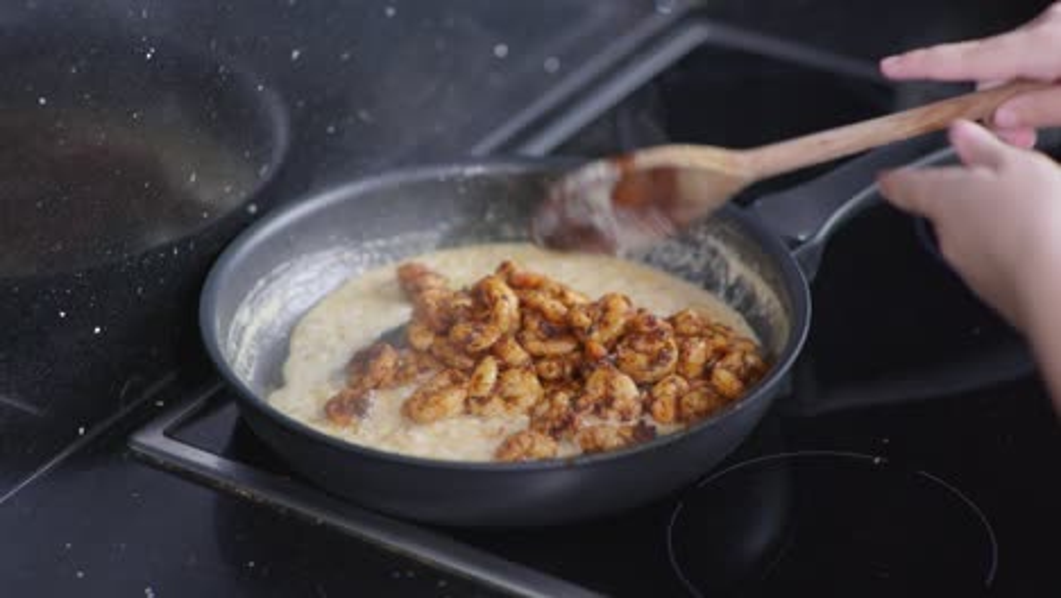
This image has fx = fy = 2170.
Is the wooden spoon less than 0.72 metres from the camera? No
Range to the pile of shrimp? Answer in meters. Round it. 0.98 metres
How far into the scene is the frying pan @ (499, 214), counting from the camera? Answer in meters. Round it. 1.10 metres
